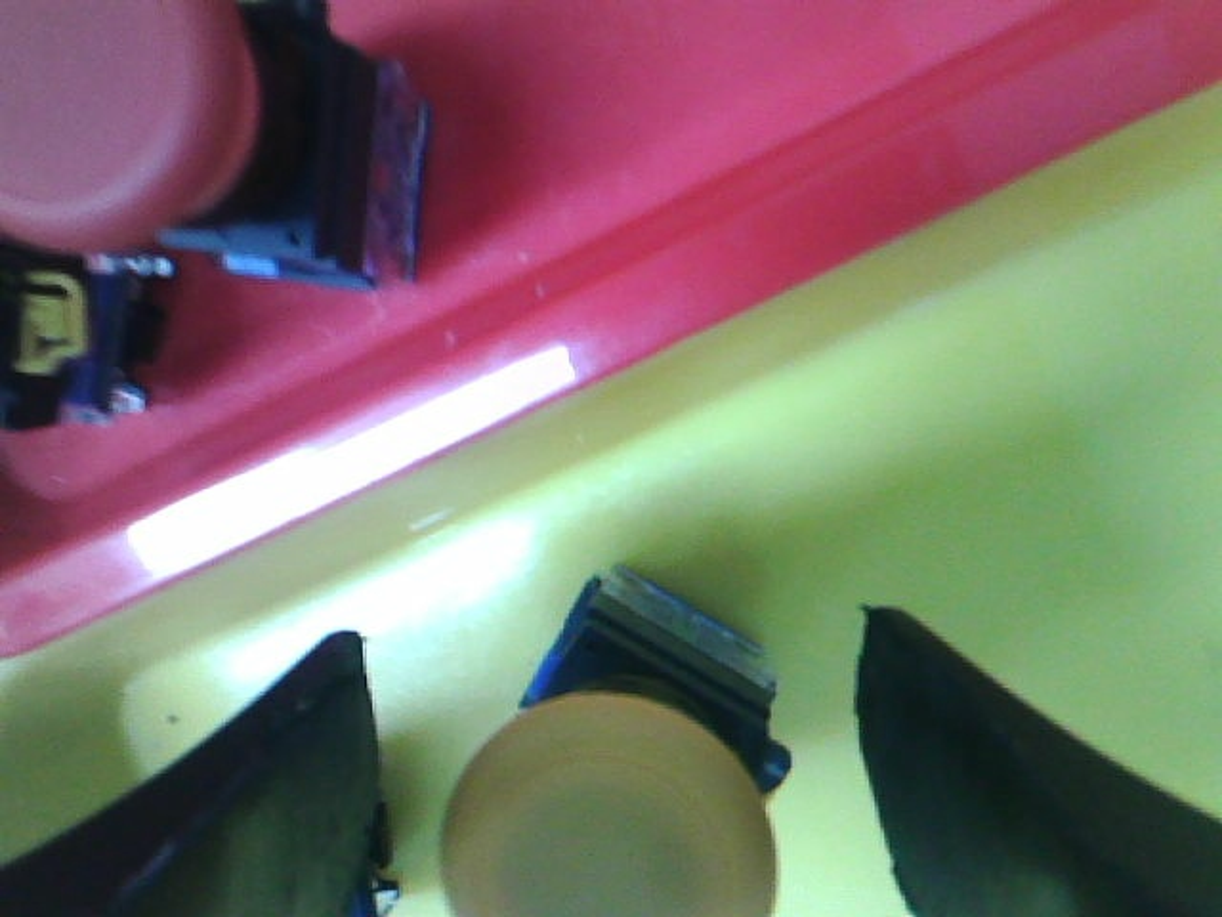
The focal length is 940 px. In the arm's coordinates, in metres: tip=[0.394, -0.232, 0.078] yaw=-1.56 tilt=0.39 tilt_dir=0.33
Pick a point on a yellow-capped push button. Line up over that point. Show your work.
Yellow-capped push button: at (615, 851)
Where the gripper would land: (628, 694)
Offset right in the image ≈ 0.000 m
Offset up in the image ≈ -0.012 m
Image right, in the arm's axes = (cos(yaw), sin(yaw)) = (cos(-1.56), sin(-1.56)) = (0.011, -1.000)
Image up, in the arm's axes = (-sin(yaw), cos(yaw)) = (1.000, 0.011)
Move = offset right · image right + offset up · image up = 0.000 · (0.011, -1.000) + (-0.012) · (1.000, 0.011) = (-0.012, 0.000) m
New position = tip + move = (0.394, -0.232) + (-0.012, 0.000) = (0.382, -0.232) m
Distance to move = √((-0.012)² + 0.000²) = 0.012 m
Already lined up (within 0.02 m)? 0.012 < 0.02, so yes
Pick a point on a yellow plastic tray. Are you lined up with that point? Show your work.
Yellow plastic tray: at (995, 423)
Where the gripper would land: (628, 694)
Offset right in the image ≈ 0.059 m
Offset up in the image ≈ 0.032 m
Image right, in the arm's axes = (cos(yaw), sin(yaw)) = (cos(-1.56), sin(-1.56)) = (0.011, -1.000)
Image up, in the arm's axes = (-sin(yaw), cos(yaw)) = (1.000, 0.011)
Move = offset right · image right + offset up · image up = 0.059 · (0.011, -1.000) + 0.032 · (1.000, 0.011) = (0.033, -0.059) m
New position = tip + move = (0.394, -0.232) + (0.033, -0.059) = (0.427, -0.291) m
Distance to move = √(0.033² + (-0.059)²) = 0.068 m
Lined up (within 0.02 m)? 0.068 ≥ 0.02, so no
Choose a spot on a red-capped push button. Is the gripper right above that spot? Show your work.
Red-capped push button: at (113, 106)
Where the gripper would land: (628, 694)
Offset right in the image ≈ -0.049 m
Offset up in the image ≈ 0.067 m
Image right, in the arm's axes = (cos(yaw), sin(yaw)) = (cos(-1.56), sin(-1.56)) = (0.011, -1.000)
Image up, in the arm's axes = (-sin(yaw), cos(yaw)) = (1.000, 0.011)
Move = offset right · image right + offset up · image up = -0.049 · (0.011, -1.000) + 0.067 · (1.000, 0.011) = (0.066, 0.050) m
New position = tip + move = (0.394, -0.232) + (0.066, 0.050) = (0.460, -0.182) m
Distance to move = √(0.066² + 0.050²) = 0.083 m
Lined up (within 0.02 m)? 0.083 ≥ 0.02, so no
